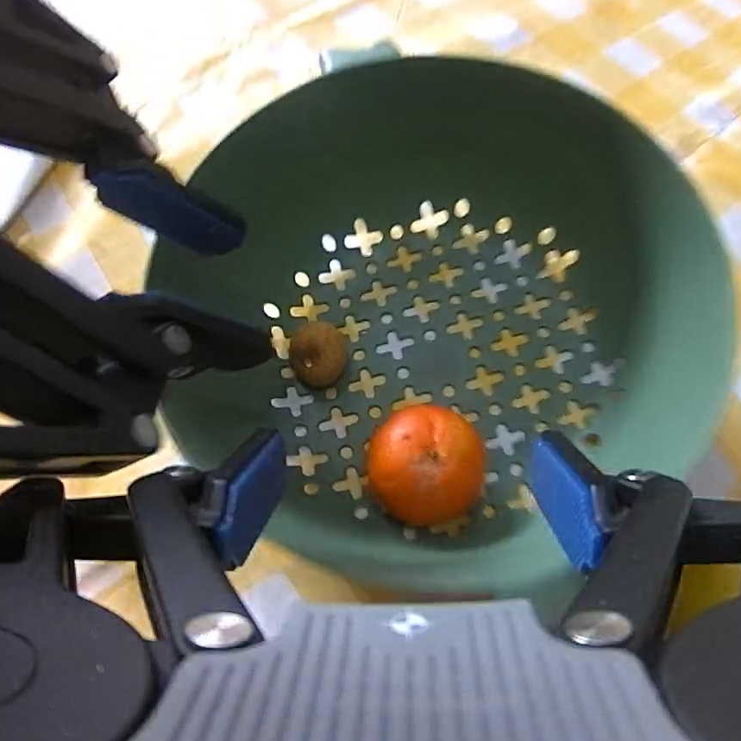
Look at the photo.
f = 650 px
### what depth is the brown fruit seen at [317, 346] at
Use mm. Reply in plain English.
The camera is separated from the brown fruit seen at [317, 346] by 254 mm.

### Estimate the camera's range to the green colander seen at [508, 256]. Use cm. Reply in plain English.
In camera coordinates, the green colander seen at [508, 256] has a depth of 29.5 cm.

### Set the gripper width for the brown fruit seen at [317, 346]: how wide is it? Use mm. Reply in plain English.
The brown fruit seen at [317, 346] is roughly 23 mm across.

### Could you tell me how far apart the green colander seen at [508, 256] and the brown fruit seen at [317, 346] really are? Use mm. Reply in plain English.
As the crow flies, the green colander seen at [508, 256] to the brown fruit seen at [317, 346] is 99 mm.

